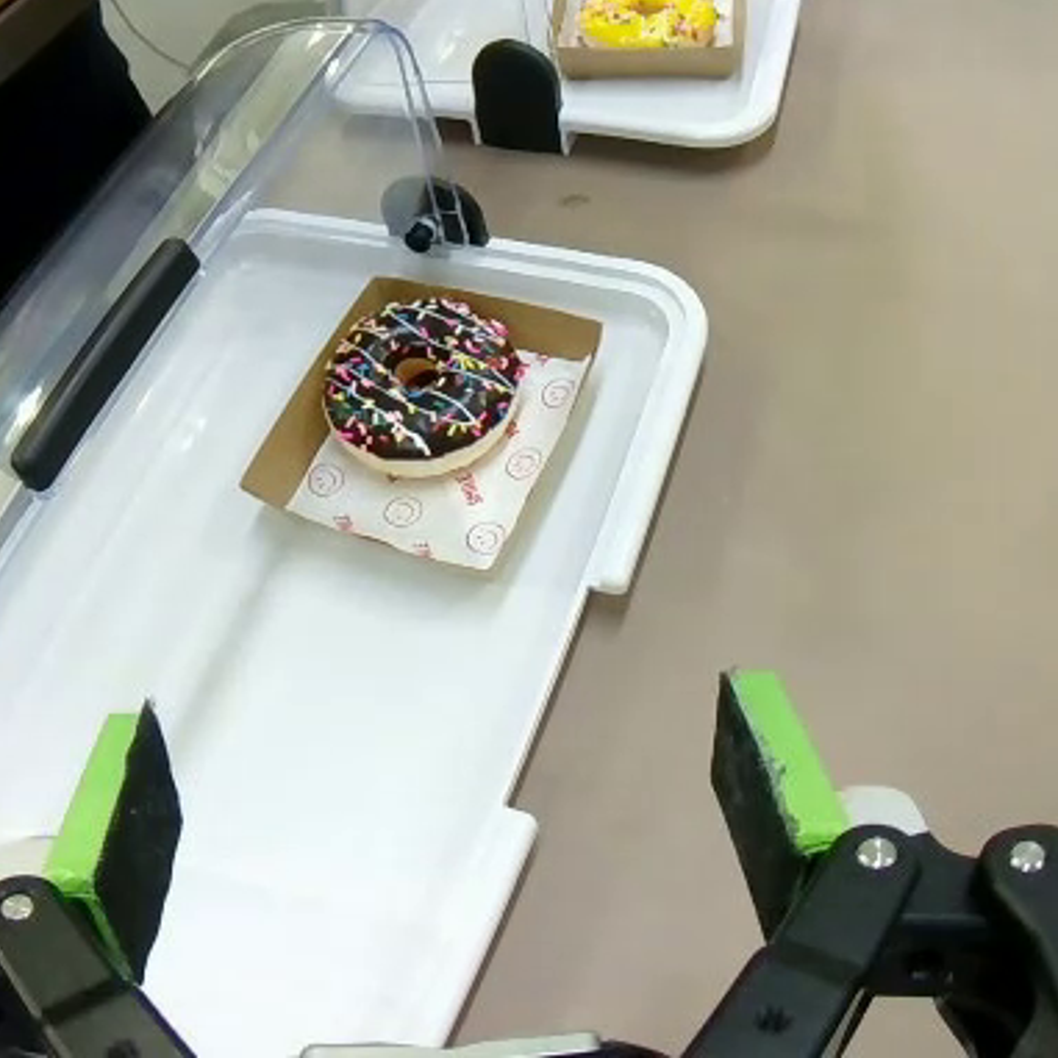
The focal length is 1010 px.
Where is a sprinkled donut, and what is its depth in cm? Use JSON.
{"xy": [423, 379], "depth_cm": 46.9}
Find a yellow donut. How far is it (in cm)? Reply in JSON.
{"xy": [651, 9], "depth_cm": 64.0}
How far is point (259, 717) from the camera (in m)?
0.421
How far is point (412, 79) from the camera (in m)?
0.454
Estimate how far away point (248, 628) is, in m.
0.448
